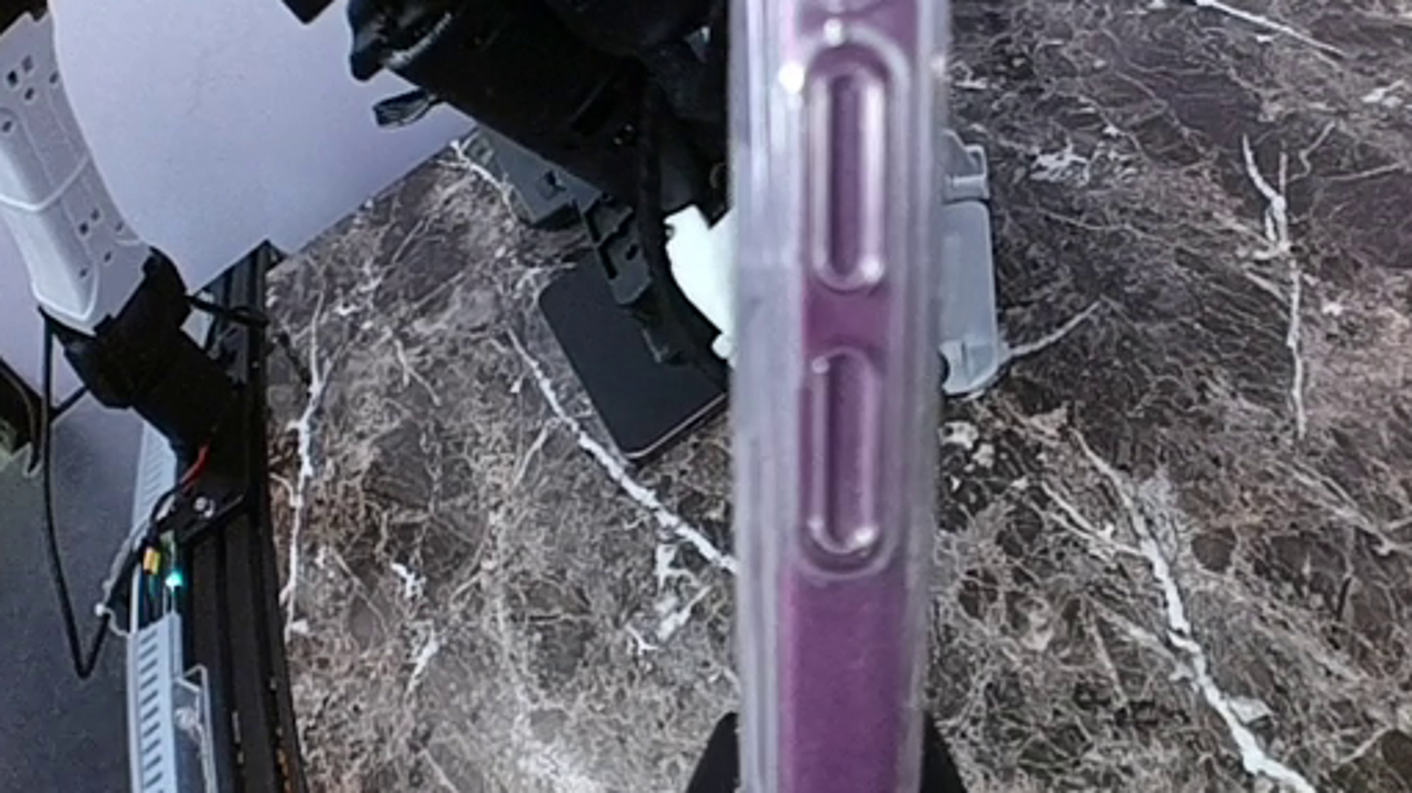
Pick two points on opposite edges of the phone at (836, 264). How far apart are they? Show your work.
Actual size ≈ 1.0 cm
Opposite edges: (738, 263), (937, 267)
Apparent size = √((937 − 738)² + (267 − 263)²) = 199 px
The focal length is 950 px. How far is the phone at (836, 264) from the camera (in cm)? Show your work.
Depth = focal length × actual size / apparent size = 950 × 1.0 / 199 = 4.8 cm
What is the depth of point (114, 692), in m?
0.40
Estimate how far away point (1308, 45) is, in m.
0.46
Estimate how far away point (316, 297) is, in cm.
61.8
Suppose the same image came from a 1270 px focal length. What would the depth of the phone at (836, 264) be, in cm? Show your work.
Depth = focal length × actual size / apparent size = 1270 × 1.0 / 199 = 6.4 cm
